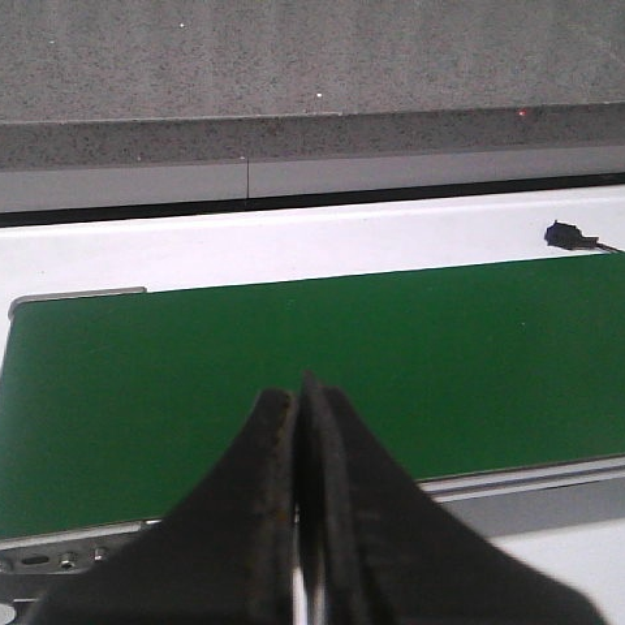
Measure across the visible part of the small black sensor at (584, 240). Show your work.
Actual size ≈ 5.9 cm
Opposite edges: (546, 232), (615, 247)
Size in the image = √((615 − 546)² + (247 − 232)²) = 71 px
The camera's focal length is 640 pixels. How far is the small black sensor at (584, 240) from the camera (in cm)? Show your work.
Depth = focal length × actual size ÷ size in the image = 640 × 5.9 ÷ 71 = 53.2 cm
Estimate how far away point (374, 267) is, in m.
0.528
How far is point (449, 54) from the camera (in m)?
0.618
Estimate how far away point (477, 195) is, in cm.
61.7
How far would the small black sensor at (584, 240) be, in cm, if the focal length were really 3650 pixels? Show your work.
Depth = focal length × actual size ÷ size in the image = 3650 × 5.9 ÷ 71 = 303.3 cm
